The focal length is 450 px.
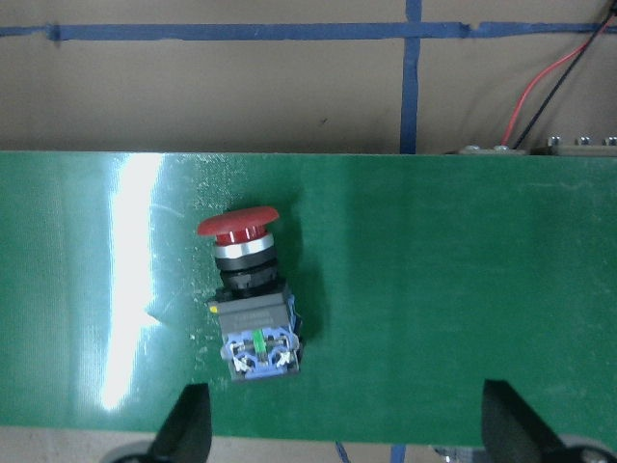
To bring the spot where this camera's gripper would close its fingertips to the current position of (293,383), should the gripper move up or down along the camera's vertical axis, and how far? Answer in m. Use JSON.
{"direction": "down", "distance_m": 0.023}

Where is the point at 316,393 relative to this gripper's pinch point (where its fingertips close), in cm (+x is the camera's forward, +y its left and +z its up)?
(7.8, 0.8, -2.8)

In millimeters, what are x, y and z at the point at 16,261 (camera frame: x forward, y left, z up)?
(241, 158, -16)

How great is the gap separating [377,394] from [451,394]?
0.039 meters

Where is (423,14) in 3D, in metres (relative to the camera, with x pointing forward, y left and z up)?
(0.282, -0.071, 0.137)

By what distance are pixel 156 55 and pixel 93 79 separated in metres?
0.046

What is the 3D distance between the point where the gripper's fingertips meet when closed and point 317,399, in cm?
8.5

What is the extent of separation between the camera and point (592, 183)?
22.2 centimetres

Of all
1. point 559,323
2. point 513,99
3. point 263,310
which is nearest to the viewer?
point 263,310

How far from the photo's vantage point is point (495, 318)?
23.1 cm

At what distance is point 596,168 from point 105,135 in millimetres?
291

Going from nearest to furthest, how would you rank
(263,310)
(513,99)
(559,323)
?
(263,310)
(559,323)
(513,99)

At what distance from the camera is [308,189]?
0.752ft

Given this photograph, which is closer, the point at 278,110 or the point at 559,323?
the point at 559,323

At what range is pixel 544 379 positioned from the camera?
0.232 metres

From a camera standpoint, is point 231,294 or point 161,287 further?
point 161,287

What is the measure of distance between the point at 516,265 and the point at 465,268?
26 millimetres

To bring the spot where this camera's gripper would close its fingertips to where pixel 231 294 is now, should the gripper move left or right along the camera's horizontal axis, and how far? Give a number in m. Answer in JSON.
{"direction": "left", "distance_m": 0.049}

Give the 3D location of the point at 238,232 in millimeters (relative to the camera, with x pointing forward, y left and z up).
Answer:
(212, 34, -1)

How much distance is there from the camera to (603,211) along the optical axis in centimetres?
22.4

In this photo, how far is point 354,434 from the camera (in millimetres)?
239

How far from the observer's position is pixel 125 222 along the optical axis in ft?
0.774

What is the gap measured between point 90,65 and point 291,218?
18.3 cm

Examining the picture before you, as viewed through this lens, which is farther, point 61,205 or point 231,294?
point 61,205

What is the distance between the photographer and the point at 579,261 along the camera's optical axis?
227 mm

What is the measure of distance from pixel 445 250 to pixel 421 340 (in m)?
0.048

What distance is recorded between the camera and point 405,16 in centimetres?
28.3
